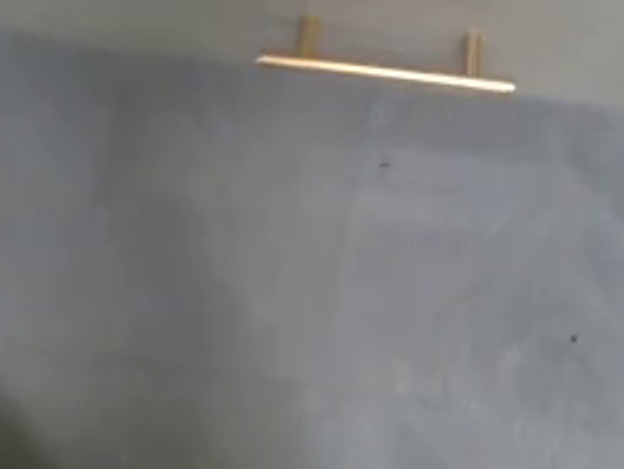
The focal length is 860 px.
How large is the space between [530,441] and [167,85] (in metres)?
0.388

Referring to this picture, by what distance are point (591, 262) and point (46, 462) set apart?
0.449 meters

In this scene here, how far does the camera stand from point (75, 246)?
2.181 feet

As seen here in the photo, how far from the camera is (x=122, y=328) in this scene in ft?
2.182

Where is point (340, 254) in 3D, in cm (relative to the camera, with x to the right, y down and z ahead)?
(2.1, 1.5, 66.6)

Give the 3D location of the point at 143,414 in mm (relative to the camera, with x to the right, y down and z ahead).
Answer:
(-132, 140, 671)

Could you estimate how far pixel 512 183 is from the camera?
670 millimetres

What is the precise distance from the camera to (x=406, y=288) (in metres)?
0.665

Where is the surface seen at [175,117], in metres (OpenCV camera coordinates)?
(-0.108, -0.092, 0.666)

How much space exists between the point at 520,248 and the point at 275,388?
0.215 meters

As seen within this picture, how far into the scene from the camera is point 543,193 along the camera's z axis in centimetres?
66.9

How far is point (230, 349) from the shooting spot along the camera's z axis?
2.181 feet

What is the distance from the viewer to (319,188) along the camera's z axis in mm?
668

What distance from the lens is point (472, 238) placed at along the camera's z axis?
668 millimetres

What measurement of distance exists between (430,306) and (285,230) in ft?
0.408

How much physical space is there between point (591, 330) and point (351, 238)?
19.2 centimetres

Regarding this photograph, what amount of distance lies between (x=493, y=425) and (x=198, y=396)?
22.5 centimetres

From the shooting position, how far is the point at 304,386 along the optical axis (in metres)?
0.667
